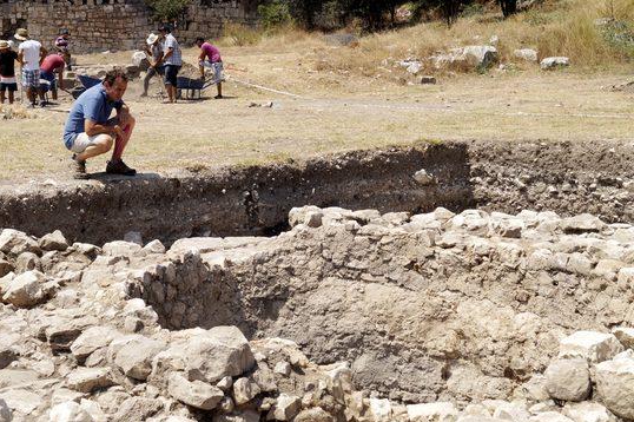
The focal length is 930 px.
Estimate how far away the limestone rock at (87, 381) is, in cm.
505.5
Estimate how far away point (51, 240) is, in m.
7.576
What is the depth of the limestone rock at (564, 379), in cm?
568.0
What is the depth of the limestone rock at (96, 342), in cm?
550.8
